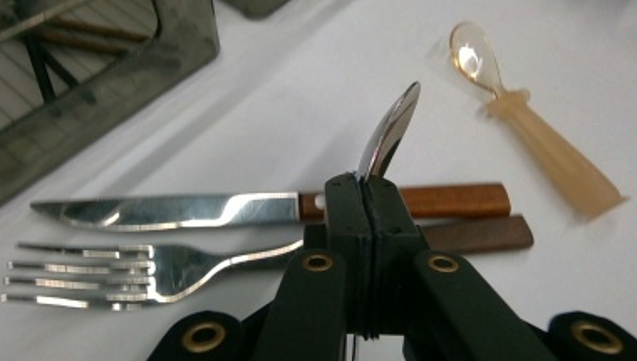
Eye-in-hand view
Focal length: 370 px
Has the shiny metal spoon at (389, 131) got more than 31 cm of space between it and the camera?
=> No.
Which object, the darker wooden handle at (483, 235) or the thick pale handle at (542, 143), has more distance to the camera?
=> thick pale handle
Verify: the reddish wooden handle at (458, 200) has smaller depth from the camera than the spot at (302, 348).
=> No.
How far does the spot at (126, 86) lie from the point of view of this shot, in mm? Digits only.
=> 166
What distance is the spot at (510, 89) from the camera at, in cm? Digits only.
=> 22
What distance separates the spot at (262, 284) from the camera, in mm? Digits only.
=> 149
